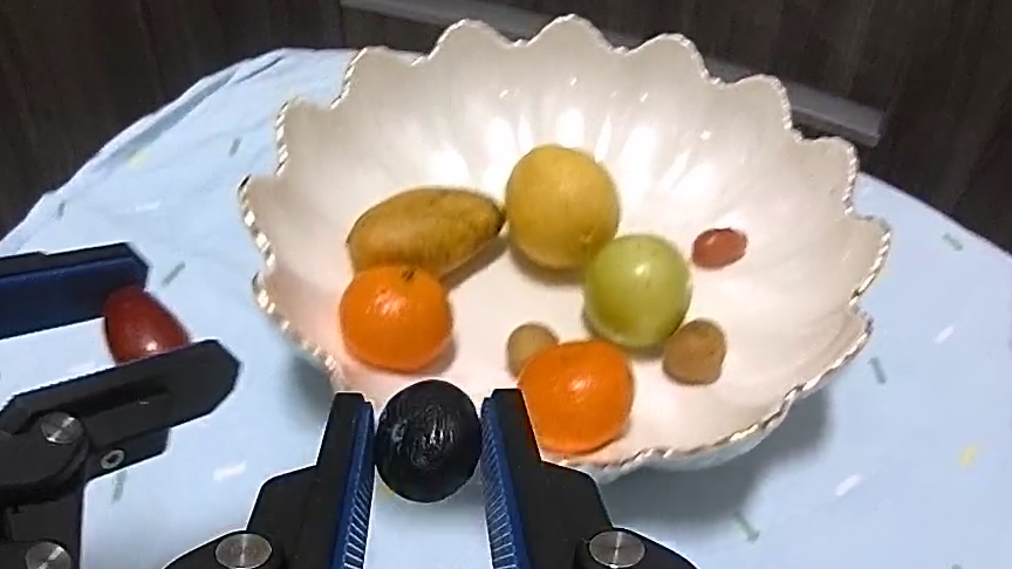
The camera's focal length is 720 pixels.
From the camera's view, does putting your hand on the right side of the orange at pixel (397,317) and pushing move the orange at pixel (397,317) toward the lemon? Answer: No
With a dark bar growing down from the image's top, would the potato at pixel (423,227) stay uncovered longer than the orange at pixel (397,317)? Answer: No
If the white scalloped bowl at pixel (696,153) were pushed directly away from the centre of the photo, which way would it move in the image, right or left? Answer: Right
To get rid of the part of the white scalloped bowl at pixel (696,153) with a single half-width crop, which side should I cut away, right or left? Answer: Right
